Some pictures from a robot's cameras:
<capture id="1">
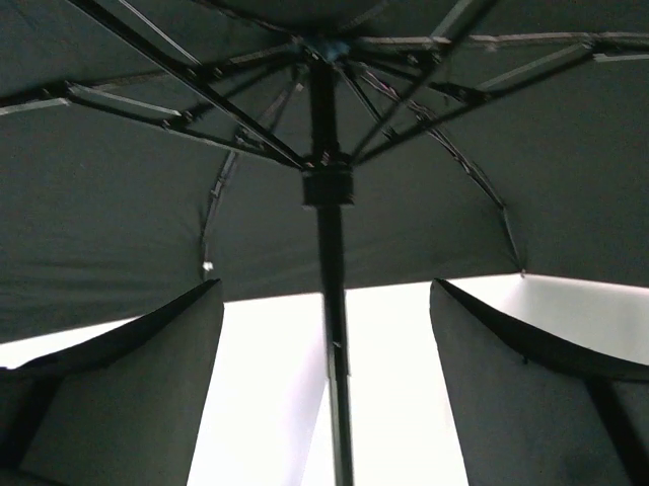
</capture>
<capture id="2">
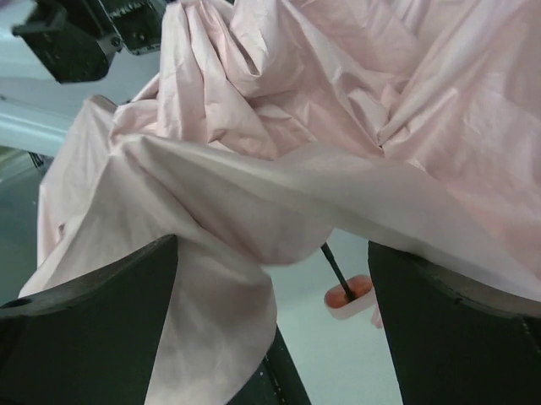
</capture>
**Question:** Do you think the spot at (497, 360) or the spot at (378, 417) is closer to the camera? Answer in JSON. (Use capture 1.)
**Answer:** {"estimate": "spot at (497, 360)"}

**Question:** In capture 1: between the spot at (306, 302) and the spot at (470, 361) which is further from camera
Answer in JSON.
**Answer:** {"estimate": "spot at (306, 302)"}

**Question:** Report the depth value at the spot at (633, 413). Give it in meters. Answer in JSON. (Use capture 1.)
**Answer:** {"estimate_m": 0.049}

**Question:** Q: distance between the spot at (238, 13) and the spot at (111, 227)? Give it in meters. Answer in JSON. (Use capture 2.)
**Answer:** {"estimate_m": 0.112}

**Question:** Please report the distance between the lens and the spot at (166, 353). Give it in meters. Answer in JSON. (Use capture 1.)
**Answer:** {"estimate_m": 0.097}

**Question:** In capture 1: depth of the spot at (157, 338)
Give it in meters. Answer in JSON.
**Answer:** {"estimate_m": 0.092}

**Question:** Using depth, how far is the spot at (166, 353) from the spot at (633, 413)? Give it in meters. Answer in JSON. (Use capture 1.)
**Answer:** {"estimate_m": 0.092}

